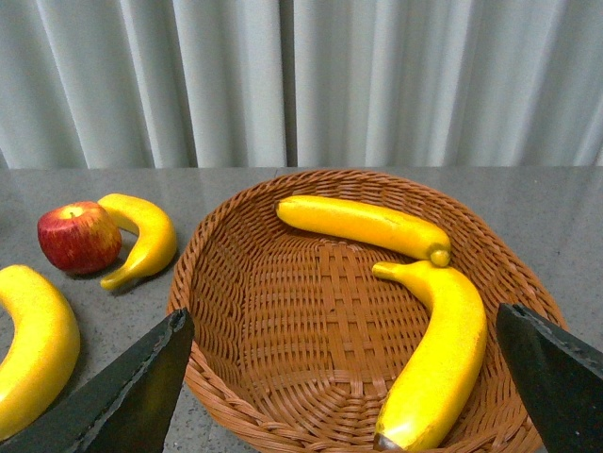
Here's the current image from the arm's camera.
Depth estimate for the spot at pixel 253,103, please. 24 inches.
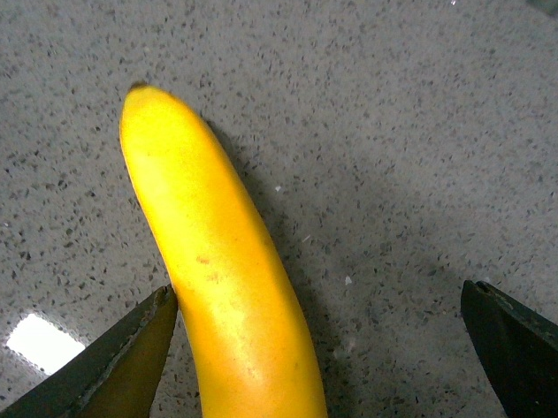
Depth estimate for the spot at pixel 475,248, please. 6 inches.
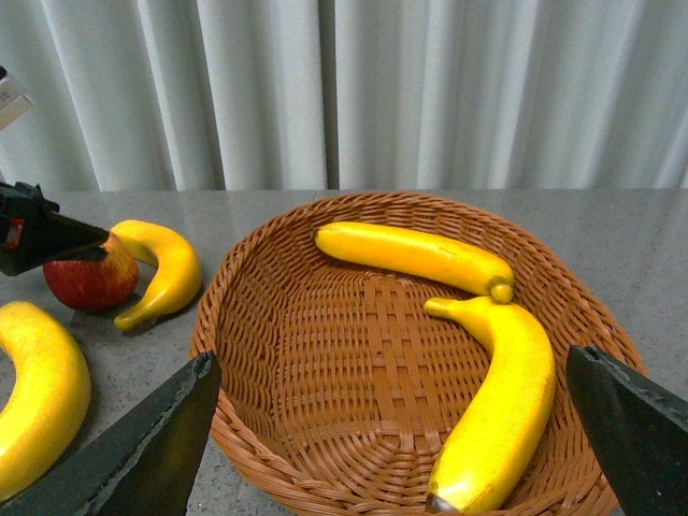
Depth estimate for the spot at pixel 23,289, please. 16 inches.
